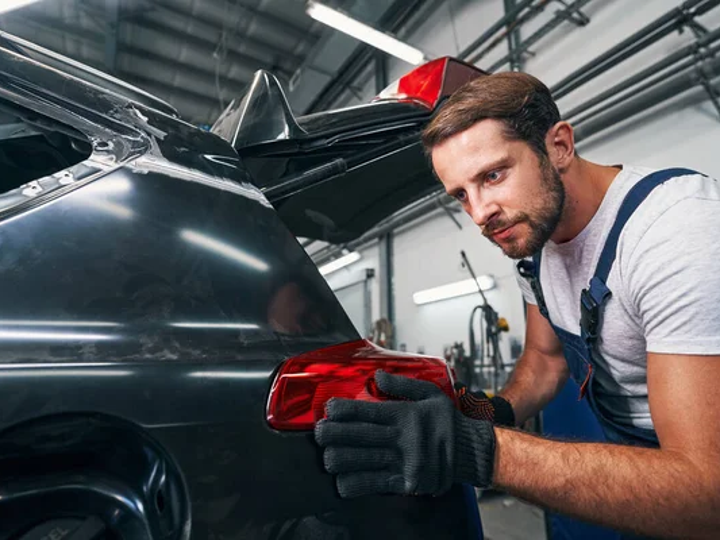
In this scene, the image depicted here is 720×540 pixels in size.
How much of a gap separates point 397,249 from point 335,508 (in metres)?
5.96

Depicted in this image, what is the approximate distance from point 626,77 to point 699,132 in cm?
75

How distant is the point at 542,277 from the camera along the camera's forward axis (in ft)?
4.49

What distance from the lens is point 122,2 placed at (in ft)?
16.6

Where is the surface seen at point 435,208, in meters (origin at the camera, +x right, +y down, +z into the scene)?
(0.97, -0.79, 5.38)

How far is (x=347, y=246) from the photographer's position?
23.5 ft

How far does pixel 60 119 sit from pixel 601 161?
3.90 m

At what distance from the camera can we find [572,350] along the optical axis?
1286 millimetres

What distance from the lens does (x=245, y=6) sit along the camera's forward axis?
5.62m

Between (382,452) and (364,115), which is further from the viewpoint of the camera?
(364,115)

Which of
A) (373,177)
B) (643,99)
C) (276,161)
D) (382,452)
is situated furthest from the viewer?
(643,99)

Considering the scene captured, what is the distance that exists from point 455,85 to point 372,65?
6.48 meters

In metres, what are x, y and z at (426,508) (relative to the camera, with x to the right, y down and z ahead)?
(0.10, 0.37, 0.65)

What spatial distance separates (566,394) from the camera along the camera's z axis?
6.90 ft

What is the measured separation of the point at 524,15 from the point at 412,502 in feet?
15.5

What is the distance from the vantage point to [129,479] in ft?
1.73

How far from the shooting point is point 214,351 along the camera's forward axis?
56 centimetres

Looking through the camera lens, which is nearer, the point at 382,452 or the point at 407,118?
the point at 382,452

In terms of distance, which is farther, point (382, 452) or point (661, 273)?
point (661, 273)

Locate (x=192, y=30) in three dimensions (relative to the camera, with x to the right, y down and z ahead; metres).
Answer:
(-2.32, -3.32, 5.81)

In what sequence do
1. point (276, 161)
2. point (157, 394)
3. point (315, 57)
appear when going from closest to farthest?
1. point (157, 394)
2. point (276, 161)
3. point (315, 57)

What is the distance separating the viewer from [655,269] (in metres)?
0.88

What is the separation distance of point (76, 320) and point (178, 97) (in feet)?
24.9
